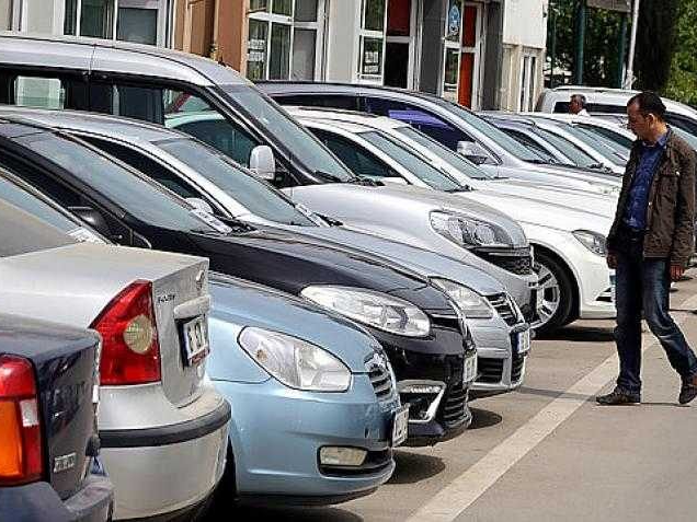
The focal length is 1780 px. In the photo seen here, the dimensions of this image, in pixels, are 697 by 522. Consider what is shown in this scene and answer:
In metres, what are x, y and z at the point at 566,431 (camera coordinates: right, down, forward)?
(1.26, 0.99, 10.29)

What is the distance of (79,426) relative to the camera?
435 centimetres

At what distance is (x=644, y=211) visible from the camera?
11037mm

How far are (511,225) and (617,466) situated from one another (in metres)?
3.52

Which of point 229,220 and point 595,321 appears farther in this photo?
point 595,321

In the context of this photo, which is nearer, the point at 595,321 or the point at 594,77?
the point at 595,321

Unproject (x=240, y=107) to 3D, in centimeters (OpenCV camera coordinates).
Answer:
(-68, -97, 1130)

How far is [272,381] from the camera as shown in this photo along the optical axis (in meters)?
6.64

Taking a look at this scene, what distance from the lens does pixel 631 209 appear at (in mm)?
11132

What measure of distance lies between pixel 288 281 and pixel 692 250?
12.9 ft

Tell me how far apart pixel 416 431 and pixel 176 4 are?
16.4m

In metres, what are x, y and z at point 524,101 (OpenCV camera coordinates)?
(4.75, -4.32, 48.04)

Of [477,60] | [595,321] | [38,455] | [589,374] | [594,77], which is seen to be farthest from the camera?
[594,77]

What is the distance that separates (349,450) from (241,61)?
19902 mm

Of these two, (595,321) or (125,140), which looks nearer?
(125,140)

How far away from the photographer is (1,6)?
20.1 metres

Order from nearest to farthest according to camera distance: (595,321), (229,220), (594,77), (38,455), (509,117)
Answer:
1. (38,455)
2. (229,220)
3. (595,321)
4. (509,117)
5. (594,77)

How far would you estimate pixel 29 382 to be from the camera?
402 centimetres

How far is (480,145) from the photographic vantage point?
1754cm

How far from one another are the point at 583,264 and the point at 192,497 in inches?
340

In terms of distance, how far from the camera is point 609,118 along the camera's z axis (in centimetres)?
2819

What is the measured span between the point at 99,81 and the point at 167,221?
141 inches

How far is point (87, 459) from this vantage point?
448 cm
